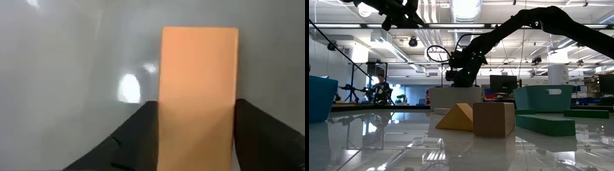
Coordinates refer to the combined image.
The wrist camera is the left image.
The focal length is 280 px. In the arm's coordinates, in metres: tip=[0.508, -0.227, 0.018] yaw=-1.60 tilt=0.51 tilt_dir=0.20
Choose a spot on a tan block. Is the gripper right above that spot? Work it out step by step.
Tan block: pixel (198, 101)
Going straight down, the gripper lands at: (202, 116)
Gap right in the image ~ -0.001 m
Gap up in the image ~ 0.005 m
Image right, in the arm's axes = (cos(yaw), sin(yaw)) = (cos(-1.60), sin(-1.60)) = (-0.029, -1.000)
Image up, in the arm's axes = (-sin(yaw), cos(yaw)) = (1.000, -0.029)
Move = gap right * image right + gap up * image up = -0.001 * (-0.029, -1.000) + 0.005 * (1.000, -0.029) = (0.005, 0.001) m
Target = tip + move = (0.508, -0.227) + (0.005, 0.001) = (0.513, -0.226) m
Distance to move = sqrt(0.005**2 + 0.001**2) = 0.005 m
Lined up (within 0.02 m)? 0.005 < 0.02, so yes
